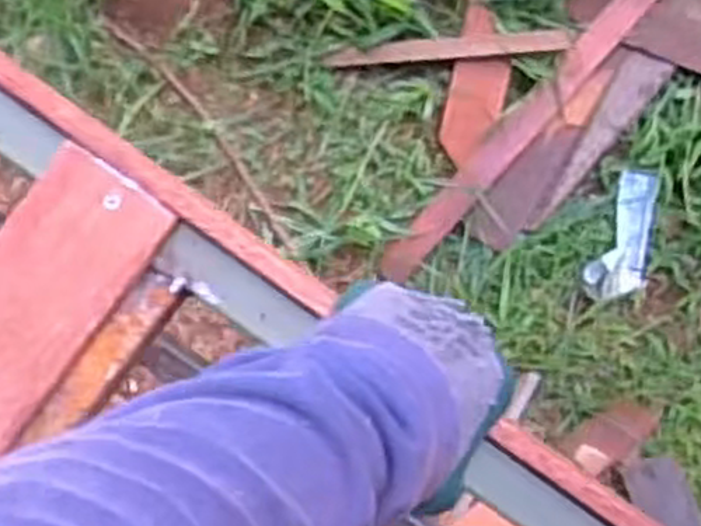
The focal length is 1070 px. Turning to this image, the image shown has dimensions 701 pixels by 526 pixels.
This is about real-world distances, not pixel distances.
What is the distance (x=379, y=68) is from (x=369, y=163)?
145mm

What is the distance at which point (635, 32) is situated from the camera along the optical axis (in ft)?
5.21

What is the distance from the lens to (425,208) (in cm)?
163.7

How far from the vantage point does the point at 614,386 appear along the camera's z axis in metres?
1.61

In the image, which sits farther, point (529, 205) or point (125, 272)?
point (529, 205)

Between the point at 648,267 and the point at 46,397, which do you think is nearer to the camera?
the point at 46,397

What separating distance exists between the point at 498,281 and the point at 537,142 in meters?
0.22

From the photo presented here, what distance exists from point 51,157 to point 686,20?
125.1 centimetres

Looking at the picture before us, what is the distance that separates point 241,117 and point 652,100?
2.041 feet

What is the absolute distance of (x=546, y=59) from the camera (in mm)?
1565

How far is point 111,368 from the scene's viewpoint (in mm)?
549

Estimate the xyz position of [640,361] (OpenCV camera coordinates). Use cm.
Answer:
(44.5, 15.1, 159.8)

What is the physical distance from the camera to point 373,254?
1.64 meters

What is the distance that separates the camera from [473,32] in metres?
1.58

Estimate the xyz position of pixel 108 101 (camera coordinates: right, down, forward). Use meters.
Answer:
(-0.342, -0.232, 1.607)

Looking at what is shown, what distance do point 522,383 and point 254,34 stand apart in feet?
2.15

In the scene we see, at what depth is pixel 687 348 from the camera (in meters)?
1.58

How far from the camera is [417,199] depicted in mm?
1640

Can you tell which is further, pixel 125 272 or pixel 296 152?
pixel 296 152

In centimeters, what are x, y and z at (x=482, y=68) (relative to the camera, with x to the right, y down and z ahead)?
(19.9, -29.2, 159.3)

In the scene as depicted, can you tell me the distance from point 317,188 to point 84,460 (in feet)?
4.42
